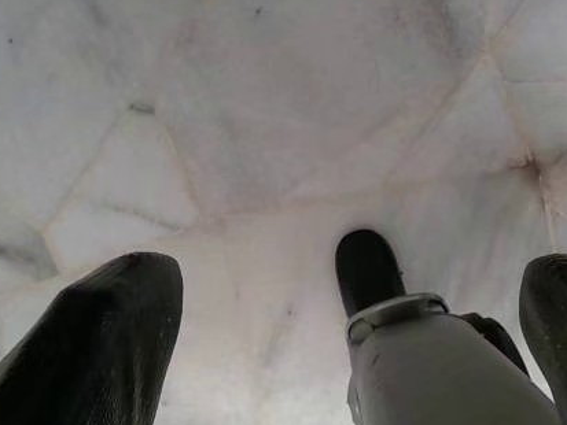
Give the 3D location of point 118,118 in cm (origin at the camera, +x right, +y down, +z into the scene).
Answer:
(-20.3, -11.6, 70.7)

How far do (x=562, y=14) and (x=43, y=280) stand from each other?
706 millimetres

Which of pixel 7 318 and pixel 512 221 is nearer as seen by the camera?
pixel 512 221

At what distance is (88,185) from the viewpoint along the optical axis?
71.3 cm

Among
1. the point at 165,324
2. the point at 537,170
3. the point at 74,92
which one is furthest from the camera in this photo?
the point at 74,92

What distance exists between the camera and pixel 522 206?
631 millimetres

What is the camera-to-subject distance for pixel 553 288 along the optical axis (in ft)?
0.296

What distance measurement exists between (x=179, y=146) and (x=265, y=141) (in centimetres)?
10.7

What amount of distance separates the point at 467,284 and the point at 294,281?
0.668ft

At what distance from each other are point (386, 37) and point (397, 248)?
0.818ft

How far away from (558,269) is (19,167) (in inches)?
29.38

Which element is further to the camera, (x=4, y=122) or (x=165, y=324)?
(x=4, y=122)

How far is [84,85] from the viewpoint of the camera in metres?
0.715

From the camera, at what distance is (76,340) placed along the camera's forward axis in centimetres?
6.8

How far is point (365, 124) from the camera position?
0.661 metres

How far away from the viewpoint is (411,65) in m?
0.655

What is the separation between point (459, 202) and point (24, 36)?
22.77 inches

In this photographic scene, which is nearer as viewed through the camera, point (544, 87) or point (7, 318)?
point (544, 87)

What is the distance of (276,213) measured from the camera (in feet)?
2.215

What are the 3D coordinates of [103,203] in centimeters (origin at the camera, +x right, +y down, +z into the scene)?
(-22.3, -1.0, 71.0)

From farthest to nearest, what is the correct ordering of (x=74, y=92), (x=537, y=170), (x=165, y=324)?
(x=74, y=92)
(x=537, y=170)
(x=165, y=324)

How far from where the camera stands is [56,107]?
72.1cm

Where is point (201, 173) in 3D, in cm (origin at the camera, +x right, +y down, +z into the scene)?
(-9.9, -4.7, 69.0)
